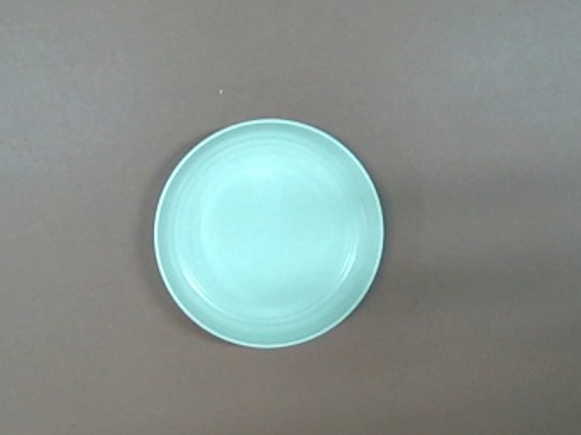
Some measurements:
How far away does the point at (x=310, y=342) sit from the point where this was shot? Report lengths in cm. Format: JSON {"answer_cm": 55.4}
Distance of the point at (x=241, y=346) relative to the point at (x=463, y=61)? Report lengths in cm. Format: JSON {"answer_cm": 29.1}
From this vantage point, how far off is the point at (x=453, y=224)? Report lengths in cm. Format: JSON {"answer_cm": 55.2}
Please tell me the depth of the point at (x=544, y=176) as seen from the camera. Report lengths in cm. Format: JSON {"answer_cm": 55.2}
